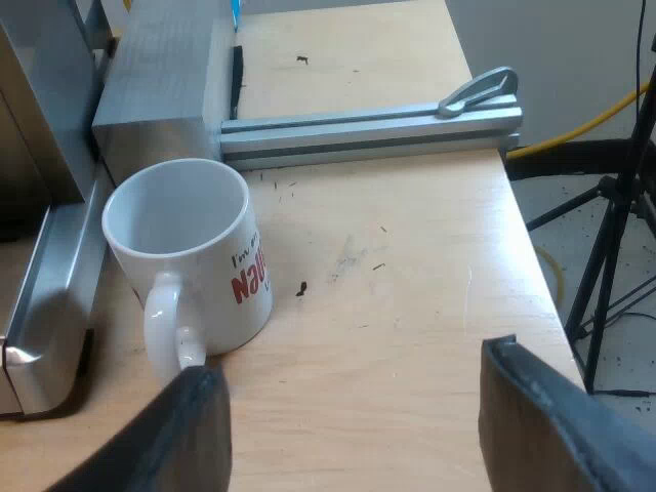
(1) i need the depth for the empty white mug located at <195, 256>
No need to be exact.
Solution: ~33 cm
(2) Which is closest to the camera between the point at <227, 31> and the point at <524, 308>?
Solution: the point at <524, 308>
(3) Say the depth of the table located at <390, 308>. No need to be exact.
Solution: ~41 cm
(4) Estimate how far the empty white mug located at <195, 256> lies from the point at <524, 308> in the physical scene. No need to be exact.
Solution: ~21 cm
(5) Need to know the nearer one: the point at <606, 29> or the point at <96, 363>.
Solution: the point at <96, 363>
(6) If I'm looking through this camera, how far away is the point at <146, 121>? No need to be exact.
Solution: ~44 cm
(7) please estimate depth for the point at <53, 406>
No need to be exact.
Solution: ~36 cm
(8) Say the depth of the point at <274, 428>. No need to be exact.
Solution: ~36 cm
